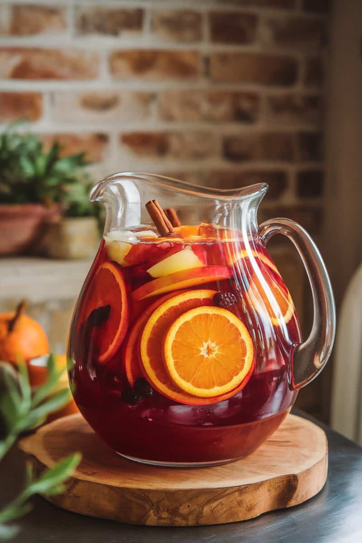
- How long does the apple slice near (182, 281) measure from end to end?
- about 8.1 centimetres
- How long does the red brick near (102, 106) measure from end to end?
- about 18.0 centimetres
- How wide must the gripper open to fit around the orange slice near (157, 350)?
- about 8.1 centimetres
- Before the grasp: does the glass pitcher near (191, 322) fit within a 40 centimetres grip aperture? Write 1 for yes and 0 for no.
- 1
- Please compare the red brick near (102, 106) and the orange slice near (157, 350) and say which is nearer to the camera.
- the orange slice
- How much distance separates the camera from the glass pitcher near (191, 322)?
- about 77.0 centimetres
